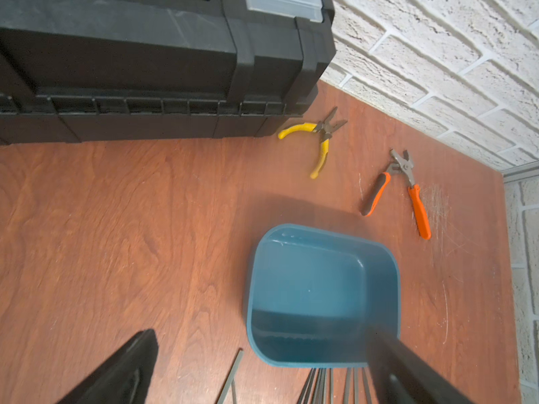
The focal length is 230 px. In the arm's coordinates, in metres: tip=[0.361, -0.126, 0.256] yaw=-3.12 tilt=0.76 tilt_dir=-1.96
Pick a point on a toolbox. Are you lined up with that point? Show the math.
Toolbox: at (60, 70)
Going straight down, the gripper lands at: (201, 284)
Error right in the image ~ -0.134 m
Error up in the image ~ 0.173 m
Image right, in the arm's axes = (cos(yaw), sin(yaw)) = (cos(-3.12), sin(-3.12)) = (-1.000, -0.022)
Image up, in the arm's axes = (-sin(yaw), cos(yaw)) = (0.022, -1.000)
Move = error right * image right + error up * image up = -0.134 * (-1.000, -0.022) + 0.173 * (0.022, -1.000) = (0.138, -0.170) m
Goal = tip + move = (0.361, -0.126) + (0.138, -0.170) = (0.499, -0.296) m
Length of the move = sqrt(0.138**2 + (-0.170)**2) = 0.219 m
Lined up (within 0.02 m)? 0.219 >= 0.02, so no
